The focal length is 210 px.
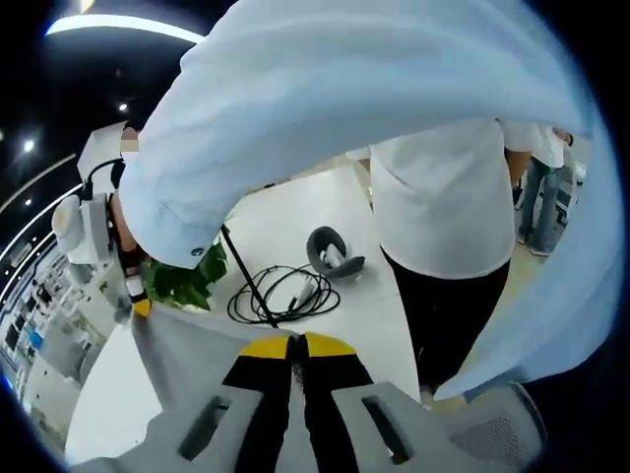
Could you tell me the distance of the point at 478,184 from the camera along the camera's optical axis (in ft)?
0.77

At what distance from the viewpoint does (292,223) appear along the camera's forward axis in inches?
35.28

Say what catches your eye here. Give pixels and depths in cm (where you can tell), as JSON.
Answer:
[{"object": "pale blue sleeve", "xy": [394, 108]}, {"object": "white shirt", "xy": [443, 197], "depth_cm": 27.9}]

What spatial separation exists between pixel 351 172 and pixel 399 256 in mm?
934

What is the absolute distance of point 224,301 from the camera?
0.59m

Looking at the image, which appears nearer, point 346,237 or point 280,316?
point 280,316

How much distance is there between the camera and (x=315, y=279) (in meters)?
0.56

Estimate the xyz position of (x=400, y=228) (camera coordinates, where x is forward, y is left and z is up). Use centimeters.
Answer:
(39.2, -18.3, 2.5)

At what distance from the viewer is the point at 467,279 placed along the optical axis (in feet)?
1.11

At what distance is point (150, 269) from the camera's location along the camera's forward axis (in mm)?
430

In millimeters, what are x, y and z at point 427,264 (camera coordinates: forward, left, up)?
(373, -240, -48)

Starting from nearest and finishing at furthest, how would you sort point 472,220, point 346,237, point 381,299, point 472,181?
point 472,181, point 472,220, point 381,299, point 346,237

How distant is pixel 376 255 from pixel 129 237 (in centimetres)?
55.3

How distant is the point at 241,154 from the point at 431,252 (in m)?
0.38

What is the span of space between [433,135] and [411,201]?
4.98 inches

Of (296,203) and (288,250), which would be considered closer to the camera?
(288,250)

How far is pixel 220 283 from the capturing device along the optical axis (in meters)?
0.68

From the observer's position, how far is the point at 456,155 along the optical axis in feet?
0.76
